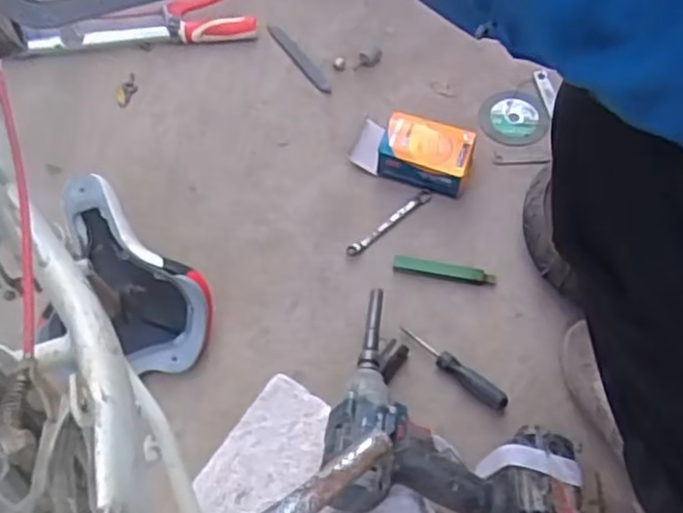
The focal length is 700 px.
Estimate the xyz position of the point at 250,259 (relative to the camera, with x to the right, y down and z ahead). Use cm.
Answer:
(-11.3, 0.2, 88.4)

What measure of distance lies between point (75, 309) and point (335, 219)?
47.6 centimetres

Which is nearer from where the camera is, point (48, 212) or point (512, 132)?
point (48, 212)

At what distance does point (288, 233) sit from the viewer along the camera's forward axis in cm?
90.0

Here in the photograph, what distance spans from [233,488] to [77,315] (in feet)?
0.92

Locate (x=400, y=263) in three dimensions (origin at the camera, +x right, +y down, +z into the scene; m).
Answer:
(0.072, 0.008, 0.836)

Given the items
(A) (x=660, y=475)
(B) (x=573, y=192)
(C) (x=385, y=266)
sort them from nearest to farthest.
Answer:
(B) (x=573, y=192)
(A) (x=660, y=475)
(C) (x=385, y=266)

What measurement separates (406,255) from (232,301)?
0.21 metres

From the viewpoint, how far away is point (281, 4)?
42.70 inches

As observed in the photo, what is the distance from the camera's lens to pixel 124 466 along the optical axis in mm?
369

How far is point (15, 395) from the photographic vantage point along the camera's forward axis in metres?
0.35

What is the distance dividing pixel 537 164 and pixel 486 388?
0.32 metres

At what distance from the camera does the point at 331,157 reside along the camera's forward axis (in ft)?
3.07

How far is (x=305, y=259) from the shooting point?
2.863 feet

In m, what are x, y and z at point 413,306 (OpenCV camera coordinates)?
(0.085, 0.057, 0.813)

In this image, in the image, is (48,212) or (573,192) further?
(48,212)

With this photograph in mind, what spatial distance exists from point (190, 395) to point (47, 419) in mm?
460

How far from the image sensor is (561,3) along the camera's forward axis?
0.31 meters

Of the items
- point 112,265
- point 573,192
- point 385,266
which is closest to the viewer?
point 573,192

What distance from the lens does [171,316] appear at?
79.2cm

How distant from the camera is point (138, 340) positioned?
2.561ft

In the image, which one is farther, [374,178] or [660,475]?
[374,178]

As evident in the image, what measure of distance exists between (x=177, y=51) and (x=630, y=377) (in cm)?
79.3
